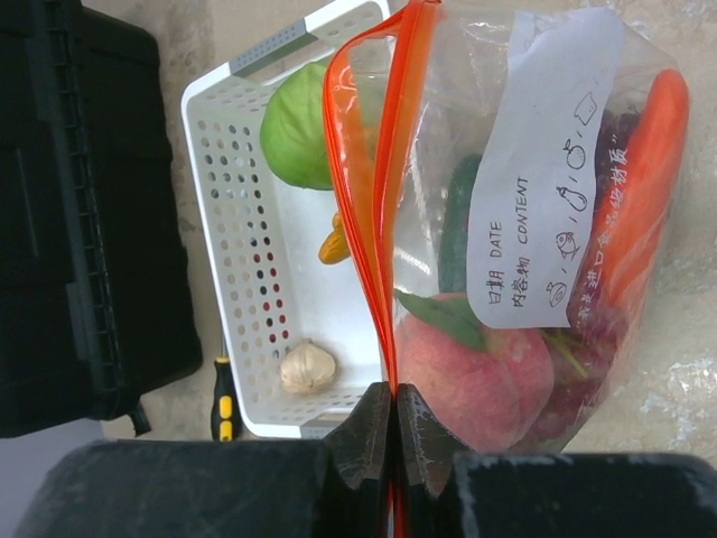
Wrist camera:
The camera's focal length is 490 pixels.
point 26,99 distance from viewpoint (mm) = 456
point 512,219 depth value (mm) = 160
point 236,316 depth beyond point 521,509 (mm) = 403
point 168,68 depth value (mm) = 560
